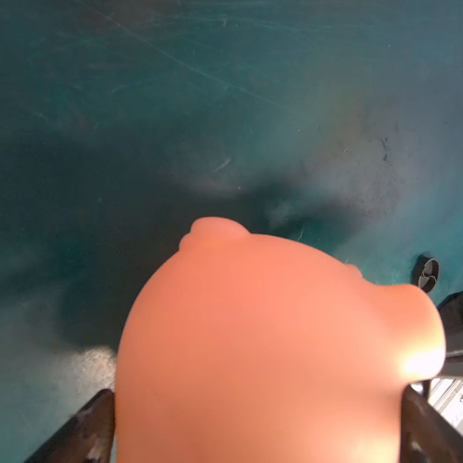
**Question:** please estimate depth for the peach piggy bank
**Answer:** 3.1 inches

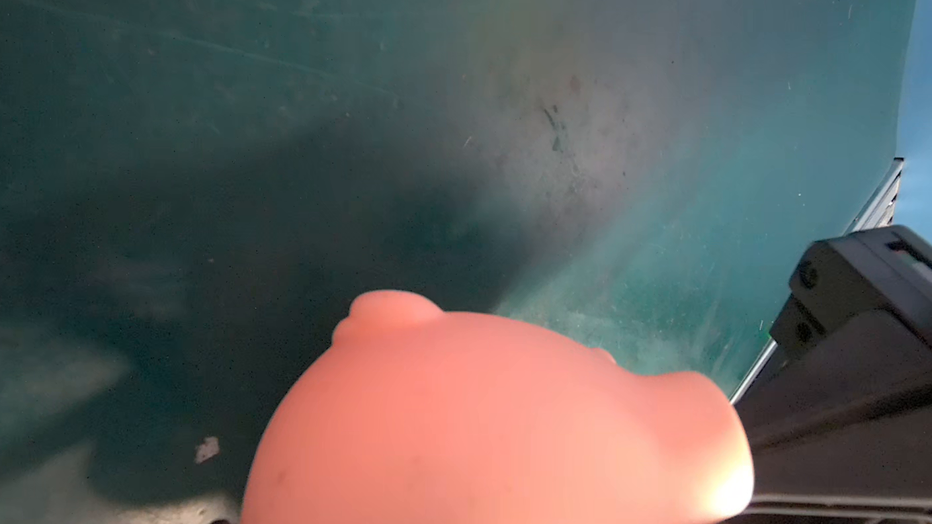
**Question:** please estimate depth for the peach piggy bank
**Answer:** 3.0 inches

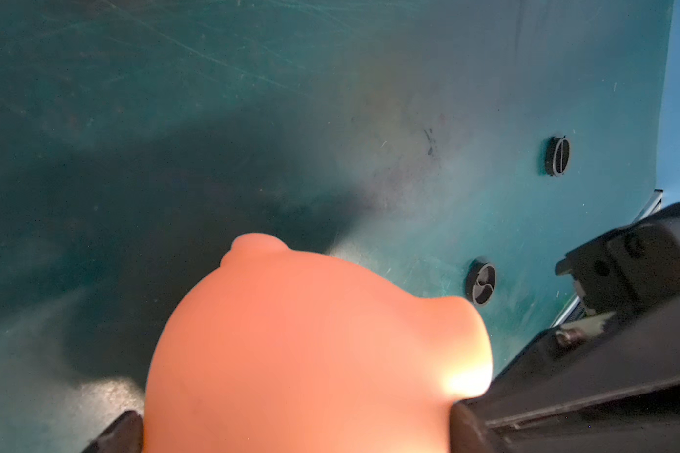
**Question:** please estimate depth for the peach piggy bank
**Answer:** 3.2 inches

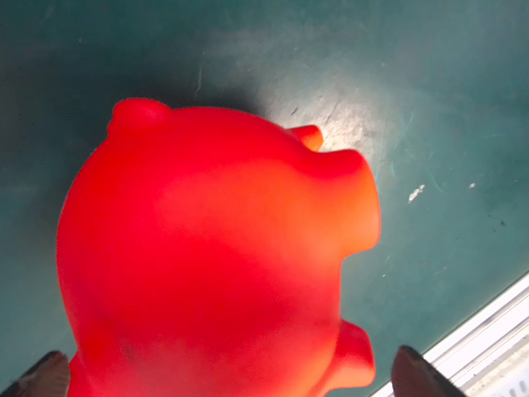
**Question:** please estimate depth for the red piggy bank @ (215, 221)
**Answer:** 3.8 inches

